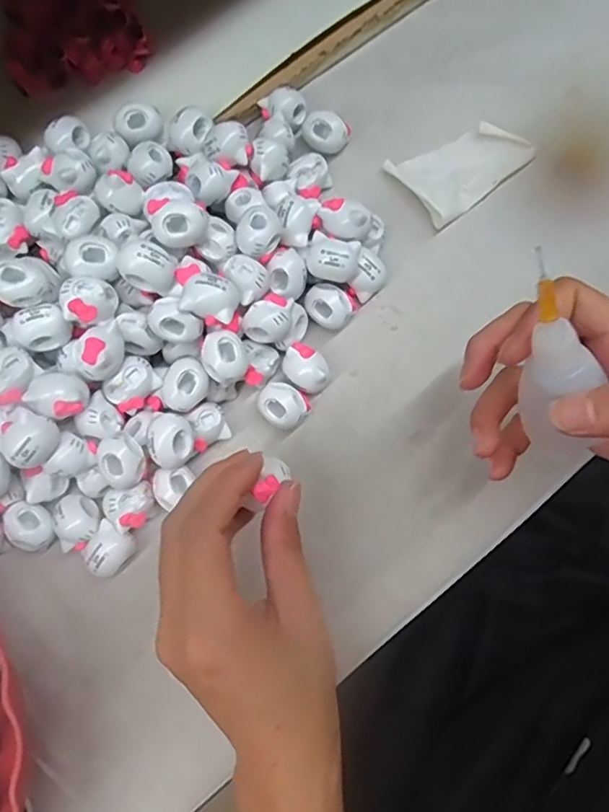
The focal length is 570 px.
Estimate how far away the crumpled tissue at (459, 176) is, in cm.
32.1
